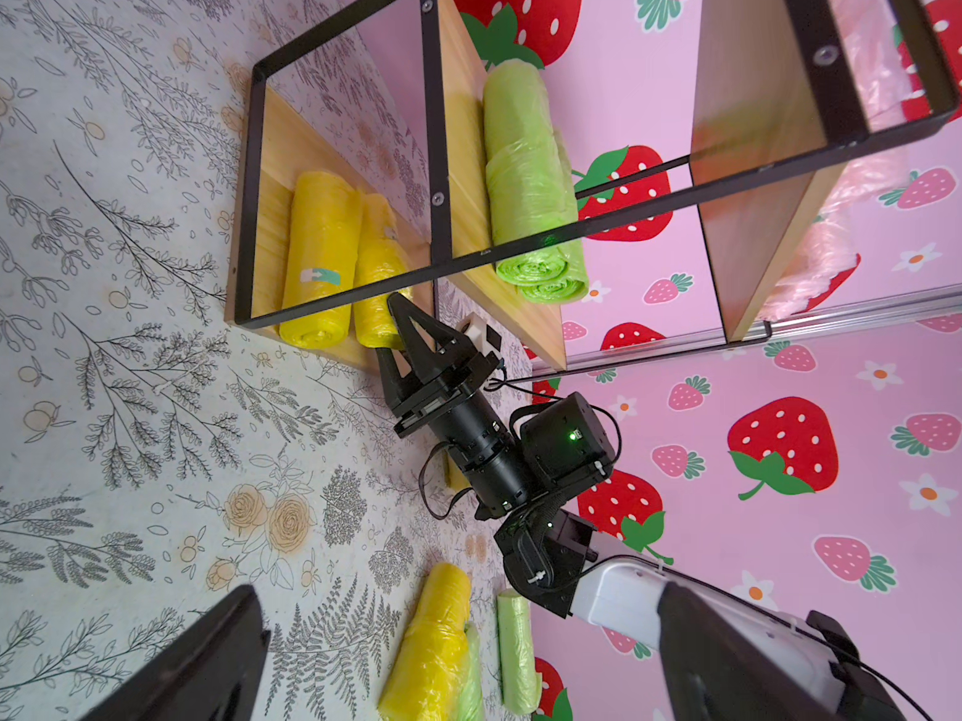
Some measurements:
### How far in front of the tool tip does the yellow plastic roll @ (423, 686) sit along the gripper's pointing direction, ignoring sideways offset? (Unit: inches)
5.5 in.

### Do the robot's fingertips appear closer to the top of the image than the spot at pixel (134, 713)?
Yes.

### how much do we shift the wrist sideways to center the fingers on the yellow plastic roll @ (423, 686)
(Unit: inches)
Close to 1.5 in left.

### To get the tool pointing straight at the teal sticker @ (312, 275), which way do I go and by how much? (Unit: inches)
Correction is 4.4 in left and 0.3 in up.

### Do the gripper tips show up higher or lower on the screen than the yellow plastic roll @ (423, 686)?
The gripper tips are higher in the 2D image.

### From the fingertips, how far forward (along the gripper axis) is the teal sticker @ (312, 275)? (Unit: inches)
Around 9.1 in forward.

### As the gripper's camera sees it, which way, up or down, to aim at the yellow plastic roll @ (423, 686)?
It has to go down to point at the yellow plastic roll @ (423, 686).

